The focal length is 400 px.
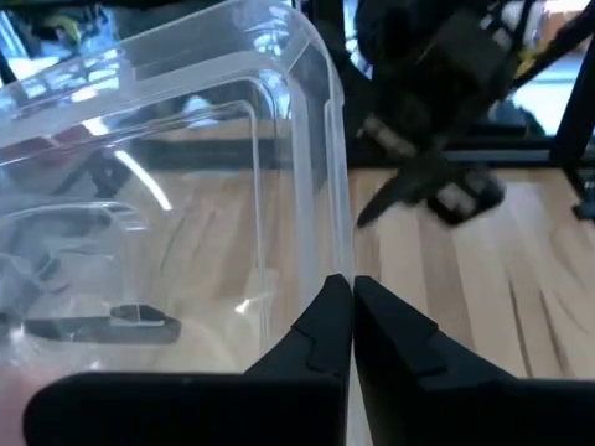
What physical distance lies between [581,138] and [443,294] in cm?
33.0

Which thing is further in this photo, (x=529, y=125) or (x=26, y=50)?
(x=26, y=50)

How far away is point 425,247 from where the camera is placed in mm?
530

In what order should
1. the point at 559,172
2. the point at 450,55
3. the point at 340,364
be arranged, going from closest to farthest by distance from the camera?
the point at 340,364
the point at 450,55
the point at 559,172

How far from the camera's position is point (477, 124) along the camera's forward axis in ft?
2.295

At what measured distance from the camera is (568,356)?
400 millimetres

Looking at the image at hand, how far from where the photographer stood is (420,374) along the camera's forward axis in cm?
5.7

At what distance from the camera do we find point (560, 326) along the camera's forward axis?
0.425 m

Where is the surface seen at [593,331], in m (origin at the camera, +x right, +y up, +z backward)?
(0.313, -0.115, -0.416)

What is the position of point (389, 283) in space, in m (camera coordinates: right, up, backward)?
(0.114, -0.074, -0.492)

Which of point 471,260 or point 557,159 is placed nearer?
point 471,260

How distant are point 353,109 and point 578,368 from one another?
34.7 centimetres

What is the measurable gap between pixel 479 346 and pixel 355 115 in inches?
11.56

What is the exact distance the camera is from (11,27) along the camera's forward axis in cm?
284.6

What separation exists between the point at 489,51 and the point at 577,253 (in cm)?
36.7

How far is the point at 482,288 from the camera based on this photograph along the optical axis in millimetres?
473

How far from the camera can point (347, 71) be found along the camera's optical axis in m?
0.269

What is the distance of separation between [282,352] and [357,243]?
1.618 feet

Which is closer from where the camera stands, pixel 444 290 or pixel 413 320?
pixel 413 320

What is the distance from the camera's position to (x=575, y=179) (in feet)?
1.963

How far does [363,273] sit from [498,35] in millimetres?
319

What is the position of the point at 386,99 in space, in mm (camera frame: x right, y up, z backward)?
(63, 88, -286)

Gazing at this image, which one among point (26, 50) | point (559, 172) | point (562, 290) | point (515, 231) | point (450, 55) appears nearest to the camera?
point (450, 55)
